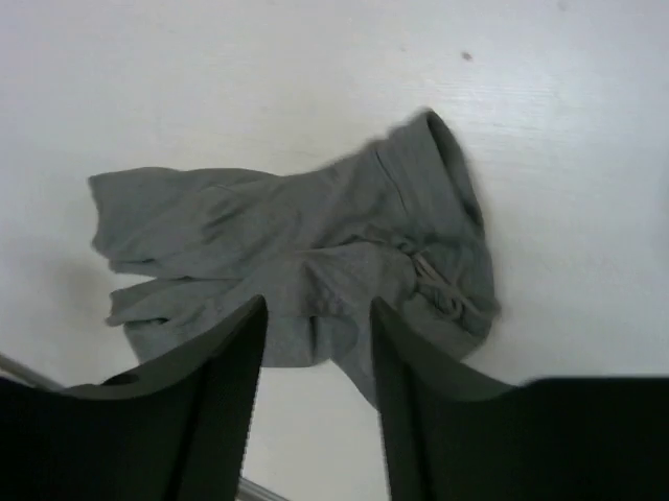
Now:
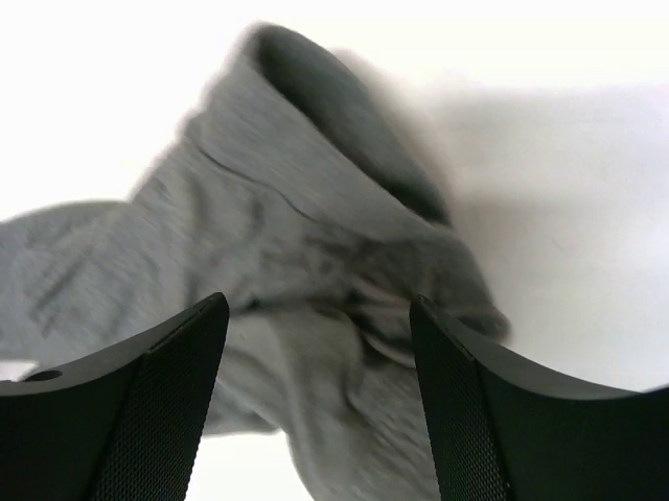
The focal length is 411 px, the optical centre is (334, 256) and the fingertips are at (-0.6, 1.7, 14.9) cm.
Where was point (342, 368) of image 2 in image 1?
[403, 284]
